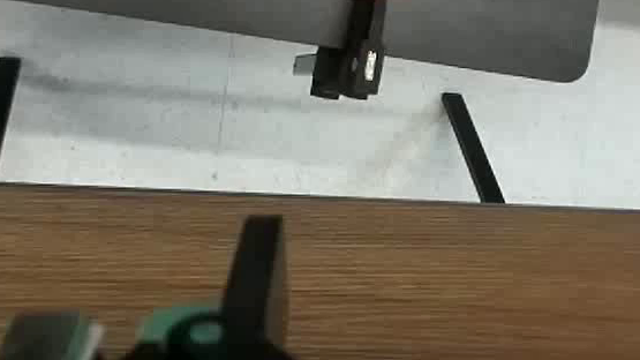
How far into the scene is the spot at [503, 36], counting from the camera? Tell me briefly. From the viewpoint of this photo, the spot at [503, 36] is 60.7 cm away.
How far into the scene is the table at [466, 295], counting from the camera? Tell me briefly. From the viewpoint of this photo, the table at [466, 295] is 63.3 cm away.
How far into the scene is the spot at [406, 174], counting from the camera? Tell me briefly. From the viewpoint of this photo, the spot at [406, 174] is 142.1 cm away.
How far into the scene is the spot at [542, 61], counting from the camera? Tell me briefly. From the viewpoint of this photo, the spot at [542, 61] is 61.6 cm away.
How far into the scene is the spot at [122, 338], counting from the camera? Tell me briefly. From the viewpoint of this photo, the spot at [122, 338] is 58.9 cm away.
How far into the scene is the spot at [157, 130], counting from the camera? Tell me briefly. From the viewpoint of this photo, the spot at [157, 130] is 133.3 cm away.
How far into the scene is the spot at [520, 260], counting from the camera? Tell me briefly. From the viewpoint of this photo, the spot at [520, 260] is 63.8 cm away.
